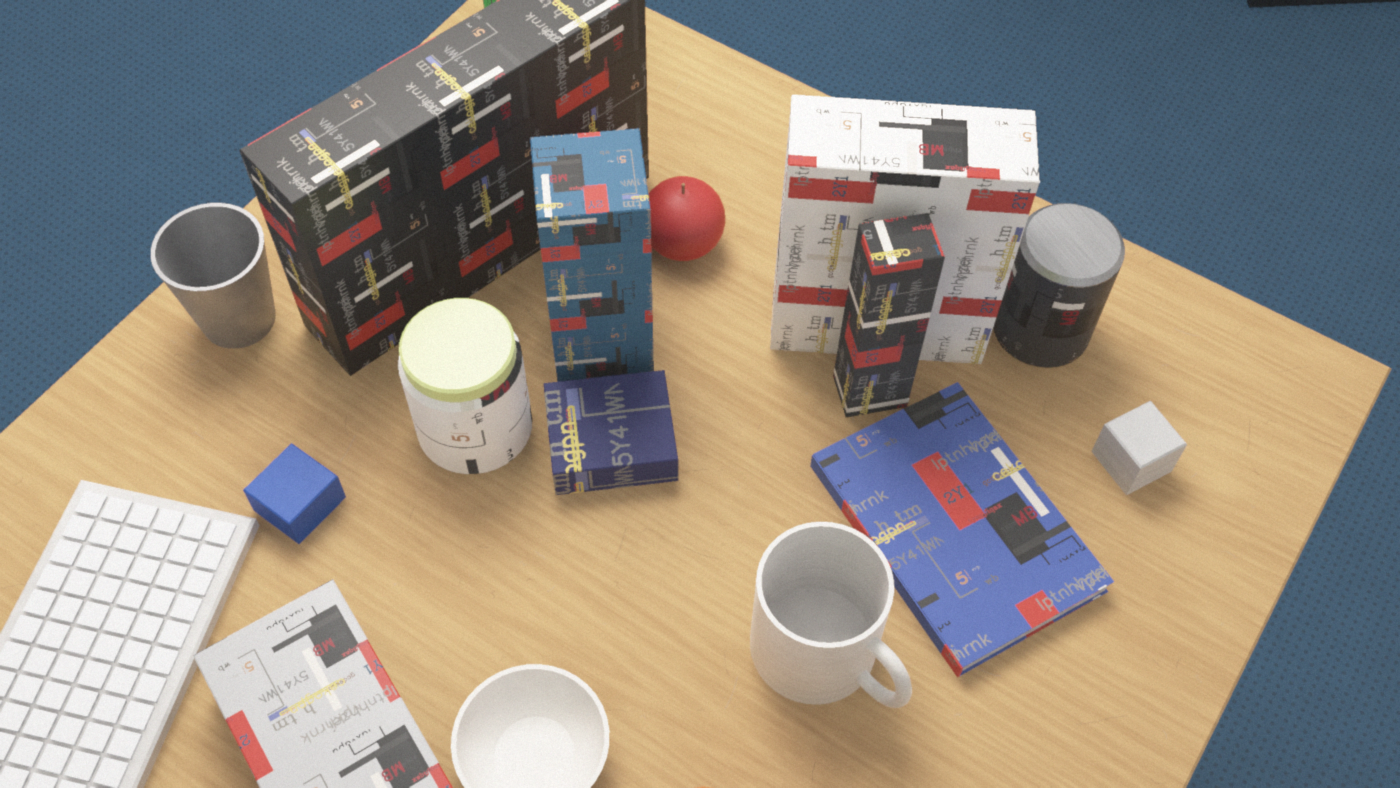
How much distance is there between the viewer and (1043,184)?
2.186 meters

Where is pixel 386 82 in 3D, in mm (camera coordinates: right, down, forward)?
(-209, -207, 977)

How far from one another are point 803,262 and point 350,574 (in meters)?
0.377

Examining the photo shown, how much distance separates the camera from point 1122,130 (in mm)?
2246

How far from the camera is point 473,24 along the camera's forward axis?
1.007 m

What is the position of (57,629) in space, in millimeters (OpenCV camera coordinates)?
(-420, 154, 961)

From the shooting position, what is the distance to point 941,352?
1.093 meters

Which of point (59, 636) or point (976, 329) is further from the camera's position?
point (976, 329)

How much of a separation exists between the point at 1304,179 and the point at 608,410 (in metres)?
1.548

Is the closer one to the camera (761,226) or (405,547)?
(405,547)

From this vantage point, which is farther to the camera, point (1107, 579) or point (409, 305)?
point (409, 305)

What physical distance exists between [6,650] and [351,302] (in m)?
0.318

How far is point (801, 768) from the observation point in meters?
0.936

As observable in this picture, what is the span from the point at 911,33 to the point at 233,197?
42.53 inches

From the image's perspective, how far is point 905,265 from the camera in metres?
0.927

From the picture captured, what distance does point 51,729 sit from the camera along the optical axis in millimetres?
927

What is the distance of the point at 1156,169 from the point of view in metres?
2.205
